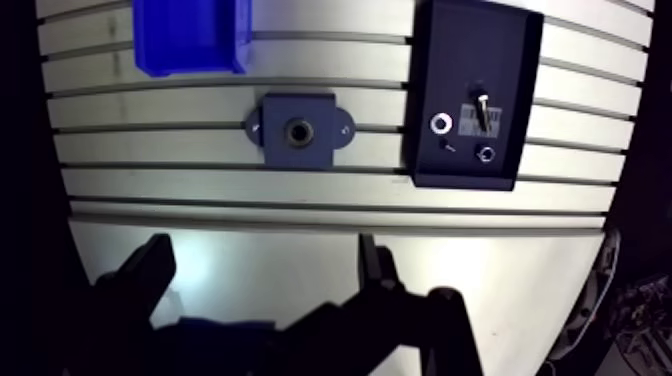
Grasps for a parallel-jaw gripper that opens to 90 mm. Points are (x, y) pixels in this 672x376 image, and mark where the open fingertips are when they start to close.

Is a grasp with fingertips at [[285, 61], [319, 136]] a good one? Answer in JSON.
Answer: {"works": false, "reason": "finger_hits_object"}

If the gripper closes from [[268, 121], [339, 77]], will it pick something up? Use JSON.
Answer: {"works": false, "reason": "finger_hits_object"}

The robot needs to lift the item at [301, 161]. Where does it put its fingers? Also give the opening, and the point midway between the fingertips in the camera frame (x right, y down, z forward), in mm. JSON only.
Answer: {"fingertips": [[259, 134], [337, 156]], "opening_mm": 90, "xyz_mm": [-36, -59, 419]}

